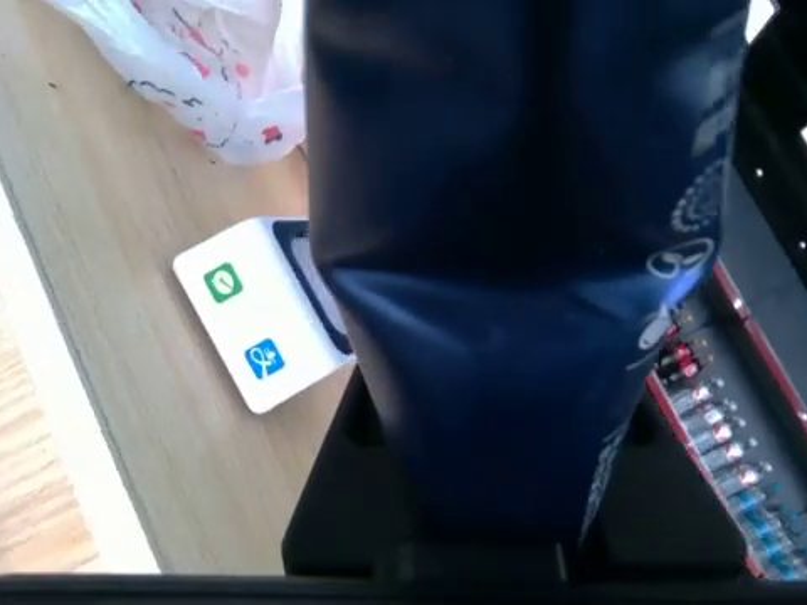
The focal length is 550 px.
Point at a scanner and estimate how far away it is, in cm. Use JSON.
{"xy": [269, 328], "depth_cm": 28.9}
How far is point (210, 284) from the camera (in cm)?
29.0
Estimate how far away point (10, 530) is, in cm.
21.4
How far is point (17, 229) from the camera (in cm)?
22.3
